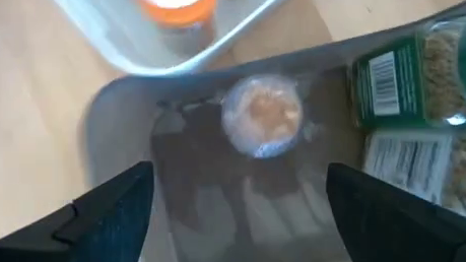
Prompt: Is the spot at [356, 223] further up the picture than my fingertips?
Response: no

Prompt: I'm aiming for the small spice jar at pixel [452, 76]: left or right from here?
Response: right

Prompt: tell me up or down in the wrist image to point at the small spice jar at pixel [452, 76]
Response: up

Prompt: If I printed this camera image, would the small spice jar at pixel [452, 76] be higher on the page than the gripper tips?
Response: yes

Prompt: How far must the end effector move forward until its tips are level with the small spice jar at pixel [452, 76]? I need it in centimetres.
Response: about 1.8 centimeters

